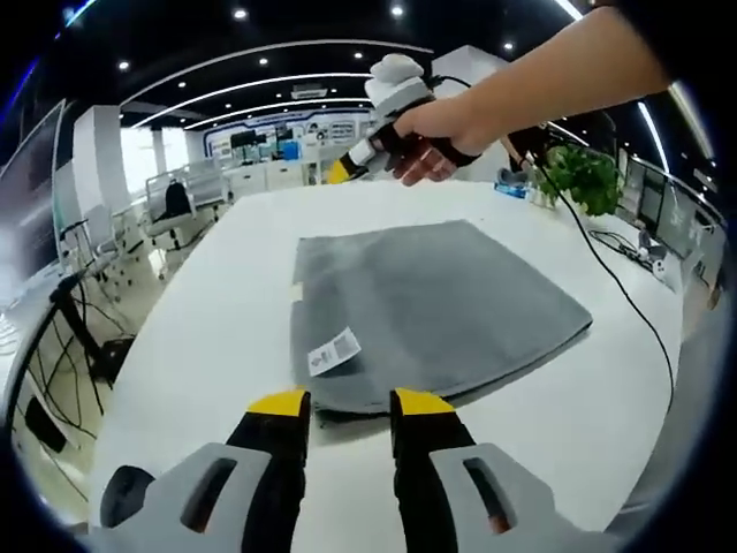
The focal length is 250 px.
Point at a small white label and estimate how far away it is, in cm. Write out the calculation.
Pixel: (333, 353)
Endpoints: (308, 370), (356, 337)
Span in the image = sqrt((356 - 308)**2 + (370 - 337)**2) = 58 px
Real span ~ 5.3 cm
Depth = focal length * real span / span in the image = 250 * 5.3 / 58 = 22.8 cm
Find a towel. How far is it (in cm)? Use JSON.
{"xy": [443, 311], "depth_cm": 26.4}
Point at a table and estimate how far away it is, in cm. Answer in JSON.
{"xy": [230, 288], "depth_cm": 31.6}
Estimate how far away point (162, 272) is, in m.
1.899
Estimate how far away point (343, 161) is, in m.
0.298
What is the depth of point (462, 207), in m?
0.645
